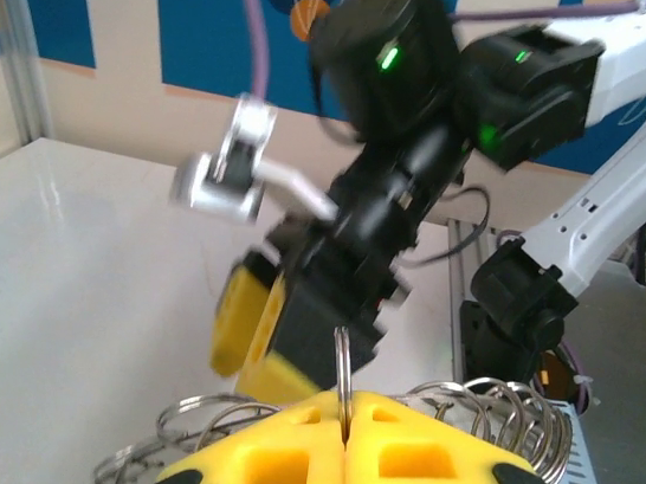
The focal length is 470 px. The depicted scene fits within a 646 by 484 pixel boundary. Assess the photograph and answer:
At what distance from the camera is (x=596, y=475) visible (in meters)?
0.42

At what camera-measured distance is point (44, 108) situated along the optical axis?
806mm

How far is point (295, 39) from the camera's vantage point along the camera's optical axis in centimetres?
66.5

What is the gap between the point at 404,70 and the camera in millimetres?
227

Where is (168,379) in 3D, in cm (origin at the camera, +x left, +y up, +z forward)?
(14.7, -13.1, 44.7)

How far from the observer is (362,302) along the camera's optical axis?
0.23 metres

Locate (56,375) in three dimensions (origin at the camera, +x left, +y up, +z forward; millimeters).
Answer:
(246, -124, 435)

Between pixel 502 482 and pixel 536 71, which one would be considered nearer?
pixel 502 482

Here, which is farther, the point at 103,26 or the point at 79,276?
the point at 103,26

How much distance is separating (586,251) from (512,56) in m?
0.21

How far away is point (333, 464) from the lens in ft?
0.22

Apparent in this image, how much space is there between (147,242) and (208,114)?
0.833ft

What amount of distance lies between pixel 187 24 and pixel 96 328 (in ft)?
1.50

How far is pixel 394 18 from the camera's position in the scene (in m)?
0.21

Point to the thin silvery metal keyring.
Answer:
[343, 369]

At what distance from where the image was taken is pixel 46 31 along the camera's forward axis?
29.15 inches

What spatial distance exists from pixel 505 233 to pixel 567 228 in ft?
1.11

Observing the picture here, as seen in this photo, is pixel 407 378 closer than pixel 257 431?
No
